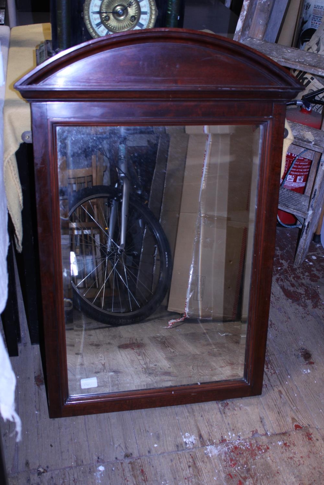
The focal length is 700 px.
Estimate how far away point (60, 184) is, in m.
1.401
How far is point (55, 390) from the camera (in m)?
1.503
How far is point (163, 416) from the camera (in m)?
1.558
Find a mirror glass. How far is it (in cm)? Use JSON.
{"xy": [155, 253], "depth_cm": 159.5}
